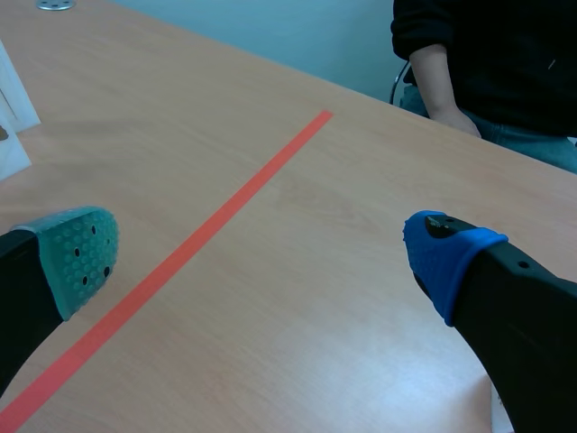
* **point (x=22, y=56) depth from viewpoint:** 613 mm
* **d(point (x=138, y=80), point (x=367, y=206)):** 441 mm
* **Euclidean point (x=22, y=56)–point (x=326, y=216):** 617 mm
* **range point (x=228, y=87) to point (x=313, y=270):** 382 mm
* **deeper of point (x=228, y=87) and point (x=313, y=270):** point (x=228, y=87)
* **point (x=326, y=216) camera depth:** 428 mm
* **far object point (x=367, y=206) vs point (x=138, y=80):** point (x=138, y=80)
